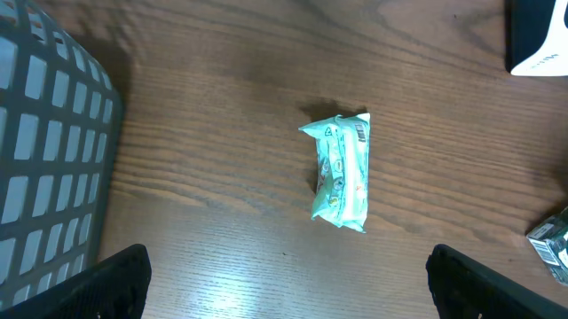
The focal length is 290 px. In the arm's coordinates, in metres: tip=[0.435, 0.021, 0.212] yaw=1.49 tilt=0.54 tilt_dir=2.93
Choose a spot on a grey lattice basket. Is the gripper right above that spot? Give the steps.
Grey lattice basket: pixel (59, 102)
Going straight down, the gripper lands at: (269, 207)
Error right in the image ≈ -0.142 m
Error up in the image ≈ 0.077 m
Image right, in the arm's axes = (cos(yaw), sin(yaw)) = (cos(1.49), sin(1.49)) = (0.081, 0.997)
Image up, in the arm's axes = (-sin(yaw), cos(yaw)) = (-0.997, 0.081)
Move = error right × image right + error up × image up = -0.142 × (0.081, 0.997) + 0.077 × (-0.997, 0.081) = (-0.088, -0.135) m
Goal = tip + move = (0.435, 0.021) + (-0.088, -0.135) = (0.347, -0.114) m
Distance to move = √((-0.088)² + (-0.135)²) = 0.161 m
Lined up (within 0.02 m)? 0.161 ≥ 0.02, so no
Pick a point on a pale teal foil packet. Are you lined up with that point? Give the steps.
Pale teal foil packet: pixel (340, 133)
Going straight down, the gripper lands at: (269, 207)
Error right in the image ≈ 0.068 m
Error up in the image ≈ 0.076 m
Image right, in the arm's axes = (cos(yaw), sin(yaw)) = (cos(1.49), sin(1.49)) = (0.081, 0.997)
Image up, in the arm's axes = (-sin(yaw), cos(yaw)) = (-0.997, 0.081)
Move = error right × image right + error up × image up = 0.068 × (0.081, 0.997) + 0.076 × (-0.997, 0.081) = (-0.070, 0.074) m
Goal = tip + move = (0.435, 0.021) + (-0.070, 0.074) = (0.365, 0.095) m
Distance to move = √((-0.070)² + 0.074²) = 0.102 m
Lined up (within 0.02 m)? 0.102 ≥ 0.02, so no
